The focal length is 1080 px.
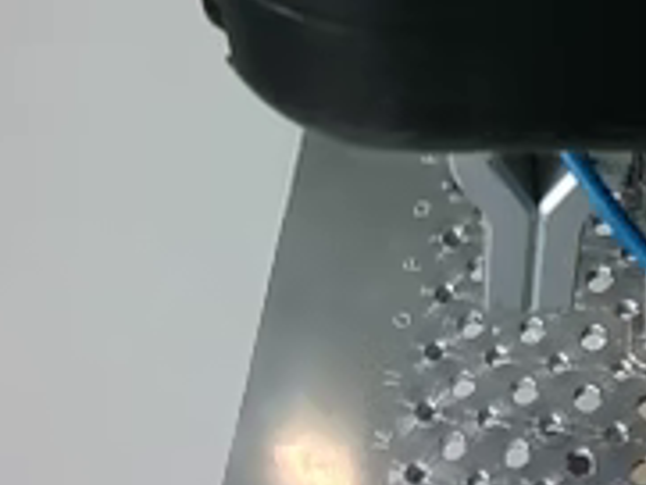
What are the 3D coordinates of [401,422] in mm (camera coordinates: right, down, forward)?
(25, 57, 343)

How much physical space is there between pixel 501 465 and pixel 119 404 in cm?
13.4

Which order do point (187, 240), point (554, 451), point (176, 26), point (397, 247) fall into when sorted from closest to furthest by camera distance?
1. point (554, 451)
2. point (397, 247)
3. point (187, 240)
4. point (176, 26)

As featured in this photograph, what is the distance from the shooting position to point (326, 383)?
35.5cm

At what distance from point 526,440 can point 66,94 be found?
9.01 inches

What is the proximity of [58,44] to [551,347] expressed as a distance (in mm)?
238

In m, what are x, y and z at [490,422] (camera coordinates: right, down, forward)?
(0.053, 0.057, 0.338)

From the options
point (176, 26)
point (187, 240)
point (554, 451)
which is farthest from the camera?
point (176, 26)

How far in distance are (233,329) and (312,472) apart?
60 mm

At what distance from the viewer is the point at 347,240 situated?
371mm

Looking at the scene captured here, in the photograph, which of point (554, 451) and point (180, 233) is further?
point (180, 233)

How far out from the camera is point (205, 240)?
1.295 feet

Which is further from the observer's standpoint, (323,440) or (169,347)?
(169,347)

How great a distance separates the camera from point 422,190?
0.367 metres

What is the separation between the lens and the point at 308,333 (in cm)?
36.4

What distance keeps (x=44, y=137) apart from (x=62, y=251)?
0.051 meters

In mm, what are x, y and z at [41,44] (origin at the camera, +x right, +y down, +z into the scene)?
(-113, -80, 452)

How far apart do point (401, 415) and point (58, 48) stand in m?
0.213

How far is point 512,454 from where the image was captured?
0.333 metres

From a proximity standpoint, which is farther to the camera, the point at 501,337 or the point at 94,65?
the point at 94,65

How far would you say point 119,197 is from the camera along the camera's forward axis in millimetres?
413

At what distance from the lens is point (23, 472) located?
1.252 ft

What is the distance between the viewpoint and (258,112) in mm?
408
